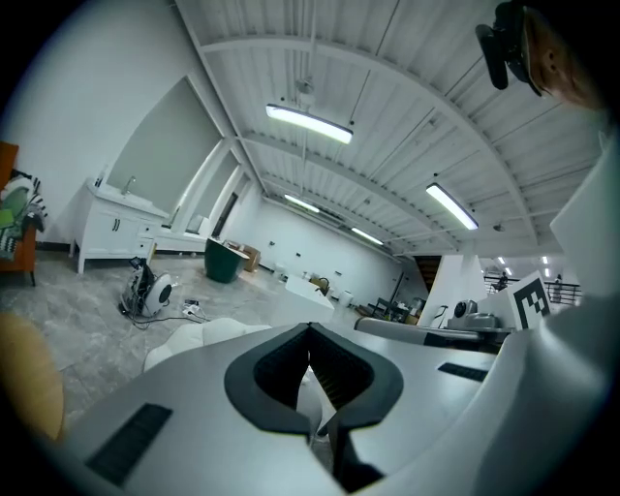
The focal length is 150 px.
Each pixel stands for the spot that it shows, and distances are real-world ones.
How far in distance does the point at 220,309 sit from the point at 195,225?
2419 mm

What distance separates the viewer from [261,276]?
4.139 m

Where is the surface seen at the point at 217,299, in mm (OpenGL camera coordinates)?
(-1294, -723, -1804)

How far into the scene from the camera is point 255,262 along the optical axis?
4212 millimetres

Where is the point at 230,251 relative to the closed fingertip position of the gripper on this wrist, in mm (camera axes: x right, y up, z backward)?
(-1306, 5, -2114)

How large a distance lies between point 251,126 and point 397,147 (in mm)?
2733

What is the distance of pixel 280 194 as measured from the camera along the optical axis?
185.66 inches

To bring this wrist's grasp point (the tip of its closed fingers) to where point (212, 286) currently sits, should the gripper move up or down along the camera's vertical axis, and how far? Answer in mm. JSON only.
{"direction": "down", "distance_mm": 563}

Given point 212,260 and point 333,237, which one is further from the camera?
point 333,237

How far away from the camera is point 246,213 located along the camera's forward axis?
15.420ft

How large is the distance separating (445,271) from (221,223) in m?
6.532

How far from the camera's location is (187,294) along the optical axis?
1.513m

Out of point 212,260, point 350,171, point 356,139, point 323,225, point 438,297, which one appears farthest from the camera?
point 323,225

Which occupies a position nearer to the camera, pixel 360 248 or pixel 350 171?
pixel 350 171

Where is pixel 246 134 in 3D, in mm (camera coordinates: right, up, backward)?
(-1345, 2442, -2520)

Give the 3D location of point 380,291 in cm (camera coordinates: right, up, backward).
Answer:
(254.2, -154.3, -489.0)

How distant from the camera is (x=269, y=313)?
2.202 metres

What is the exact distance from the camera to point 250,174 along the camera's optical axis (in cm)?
397.9

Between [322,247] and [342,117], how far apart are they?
3734 mm

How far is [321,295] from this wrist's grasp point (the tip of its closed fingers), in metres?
2.431

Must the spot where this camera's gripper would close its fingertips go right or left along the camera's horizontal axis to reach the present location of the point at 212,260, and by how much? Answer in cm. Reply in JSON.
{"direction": "left", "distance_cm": 163.7}

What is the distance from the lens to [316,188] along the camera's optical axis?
4.007 metres

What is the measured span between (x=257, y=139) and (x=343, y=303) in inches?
211.90

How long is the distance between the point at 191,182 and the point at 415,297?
716.3 centimetres

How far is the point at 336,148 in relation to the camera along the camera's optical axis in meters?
2.248

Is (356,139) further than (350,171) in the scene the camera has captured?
No

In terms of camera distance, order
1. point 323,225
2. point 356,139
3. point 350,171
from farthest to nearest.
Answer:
point 323,225 > point 350,171 > point 356,139
